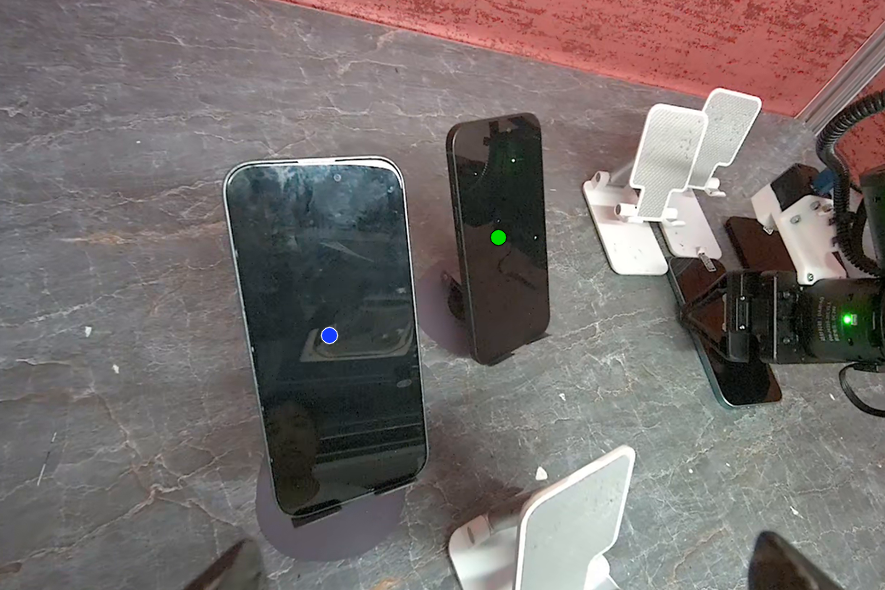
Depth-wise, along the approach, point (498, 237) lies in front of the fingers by 9.0 in.
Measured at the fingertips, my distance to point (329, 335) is 5.7 in.
